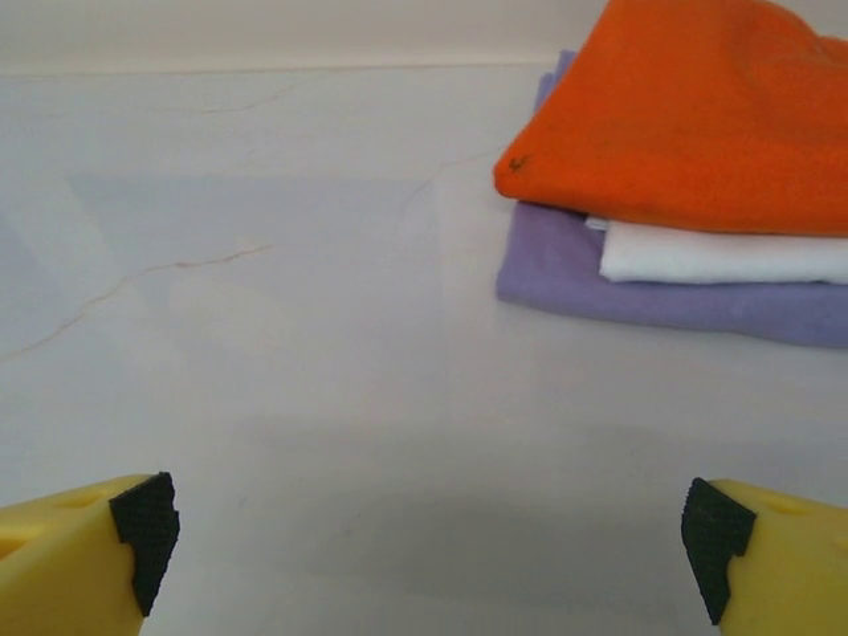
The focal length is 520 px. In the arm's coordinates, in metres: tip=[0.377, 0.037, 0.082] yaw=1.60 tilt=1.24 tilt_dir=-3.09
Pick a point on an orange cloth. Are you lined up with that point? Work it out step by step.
Orange cloth: pixel (696, 115)
Where the gripper would land if it went straight down: (441, 610)
Offset right in the picture ≈ 0.103 m
Offset up in the picture ≈ 0.156 m
Picture right, in the arm's axes = (cos(yaw), sin(yaw)) = (cos(1.60), sin(1.60)) = (-0.029, 1.000)
Picture up, in the arm's axes = (-sin(yaw), cos(yaw)) = (-1.000, -0.029)
Move = offset right × picture right + offset up × picture up = 0.103 × (-0.029, 1.000) + 0.156 × (-1.000, -0.029) = (-0.159, 0.098) m
New position = tip + move = (0.377, 0.037) + (-0.159, 0.098) = (0.218, 0.135) m
Distance to move = √((-0.159)² + 0.098²) = 0.187 m
Lined up (within 0.02 m)? 0.187 ≥ 0.02, so no
